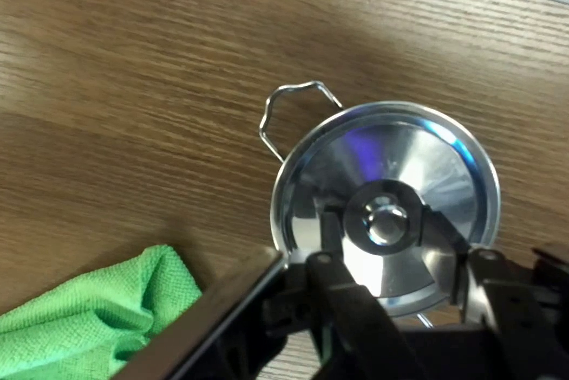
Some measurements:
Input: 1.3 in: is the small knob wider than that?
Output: no
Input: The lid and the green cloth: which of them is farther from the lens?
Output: the green cloth
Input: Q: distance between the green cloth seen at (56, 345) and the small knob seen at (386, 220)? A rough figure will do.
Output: ~8 in
